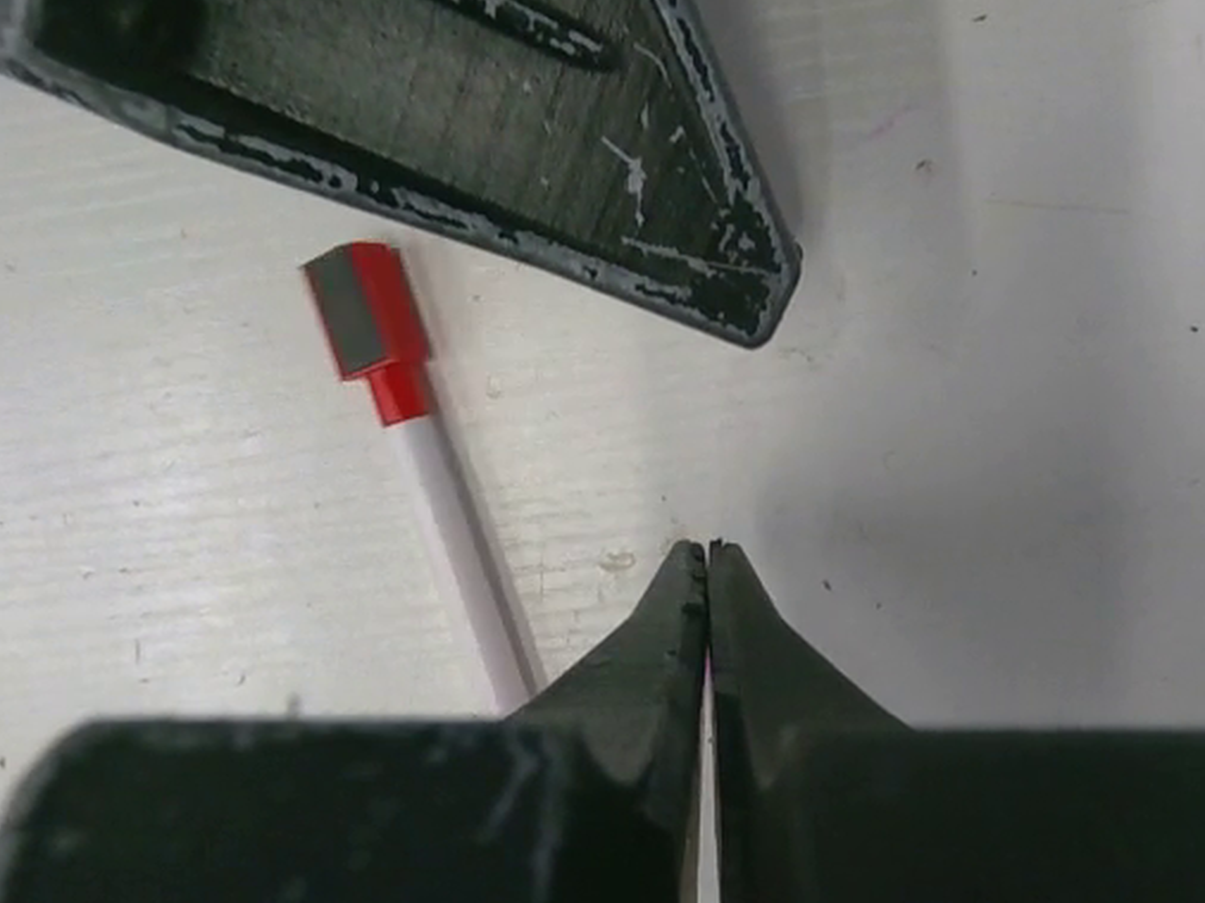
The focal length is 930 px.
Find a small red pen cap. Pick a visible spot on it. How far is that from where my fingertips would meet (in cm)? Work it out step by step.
Where the fingertips would meet: pixel (709, 564), depth ≈ 14.9 cm
Small red pen cap: pixel (358, 282), depth ≈ 17.4 cm
Ahead = object depth - fingertip depth = 17.4 - 14.9 = 2.5 cm
Right of the fingertips ≈ -6.6 cm
Down from the fingertips ≈ -5.0 cm
Total distance = sqrt(ahead^2 + right^2 + down^2) = sqrt(2.5^2 + (-6.6)^2 + (-5.0)^2) = 8.6 cm
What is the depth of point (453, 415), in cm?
18.1
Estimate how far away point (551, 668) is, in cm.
18.2
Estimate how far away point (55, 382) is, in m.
0.195
